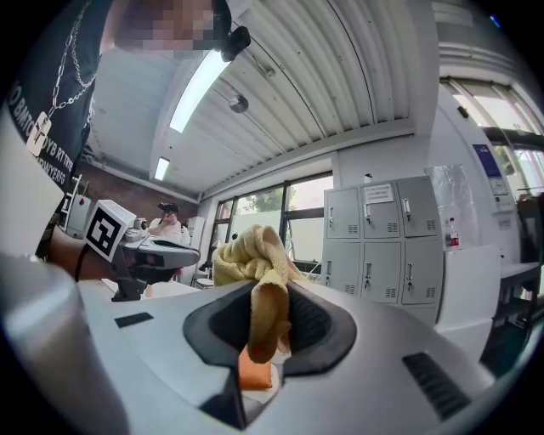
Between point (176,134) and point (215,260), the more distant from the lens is point (176,134).
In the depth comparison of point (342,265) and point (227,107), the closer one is point (342,265).
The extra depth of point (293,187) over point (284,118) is 3 ft.
